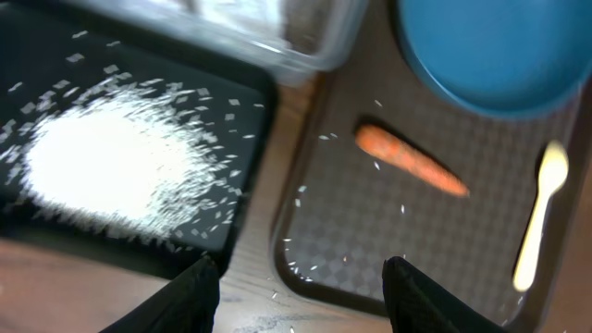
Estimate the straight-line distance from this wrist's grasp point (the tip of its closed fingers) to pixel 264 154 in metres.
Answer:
0.201

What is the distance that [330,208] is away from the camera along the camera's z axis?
296mm

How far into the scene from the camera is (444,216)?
12.33 inches

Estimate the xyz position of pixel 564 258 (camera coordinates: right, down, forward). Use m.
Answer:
(0.300, 0.103, 0.334)

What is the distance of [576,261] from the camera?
0.336 meters

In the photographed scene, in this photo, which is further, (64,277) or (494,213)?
(494,213)

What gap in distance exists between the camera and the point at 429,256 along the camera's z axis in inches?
12.25

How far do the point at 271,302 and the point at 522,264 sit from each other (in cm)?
27.2

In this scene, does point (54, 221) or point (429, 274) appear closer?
point (54, 221)

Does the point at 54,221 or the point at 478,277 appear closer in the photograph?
the point at 54,221

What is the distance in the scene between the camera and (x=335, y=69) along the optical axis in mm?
296

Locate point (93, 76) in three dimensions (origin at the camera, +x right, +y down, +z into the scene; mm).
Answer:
(-182, -81, 265)

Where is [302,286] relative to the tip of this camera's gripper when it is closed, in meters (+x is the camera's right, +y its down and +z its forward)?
(0.006, 0.082, 0.197)

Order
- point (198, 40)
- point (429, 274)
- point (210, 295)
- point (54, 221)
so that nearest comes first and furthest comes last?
1. point (210, 295)
2. point (198, 40)
3. point (54, 221)
4. point (429, 274)

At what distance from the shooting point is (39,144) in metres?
0.259

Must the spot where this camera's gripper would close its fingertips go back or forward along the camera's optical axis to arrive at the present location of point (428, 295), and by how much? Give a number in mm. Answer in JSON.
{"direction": "back", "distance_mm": 28}

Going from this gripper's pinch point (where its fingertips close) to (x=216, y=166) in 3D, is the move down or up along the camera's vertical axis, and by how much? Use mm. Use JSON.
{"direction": "up", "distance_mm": 35}

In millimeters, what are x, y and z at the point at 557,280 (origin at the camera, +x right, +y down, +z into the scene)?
(290, 127, 333)

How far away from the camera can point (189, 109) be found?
10.89 inches

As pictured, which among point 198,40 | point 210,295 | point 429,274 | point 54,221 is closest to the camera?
point 210,295

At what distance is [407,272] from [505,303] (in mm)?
337

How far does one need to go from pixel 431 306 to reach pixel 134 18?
28.1cm

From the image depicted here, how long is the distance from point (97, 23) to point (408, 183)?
1.058 feet

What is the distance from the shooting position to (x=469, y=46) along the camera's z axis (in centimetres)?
31.4

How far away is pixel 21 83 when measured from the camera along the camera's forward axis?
0.257 meters

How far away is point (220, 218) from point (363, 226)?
0.457 feet

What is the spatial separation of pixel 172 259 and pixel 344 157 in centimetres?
18.7
